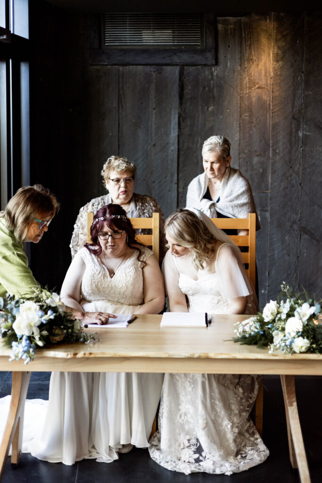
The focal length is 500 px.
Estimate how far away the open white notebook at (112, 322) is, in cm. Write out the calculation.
Edge pixels: (82, 325), (136, 316)
Physical span ≈ 25.2 cm
Span in pixels = √((136 - 82)² + (325 - 316)²) = 55 px
Distance from the camera = focal length · physical span / span in pixels = 500 · 25.2 / 55 = 229.1 cm
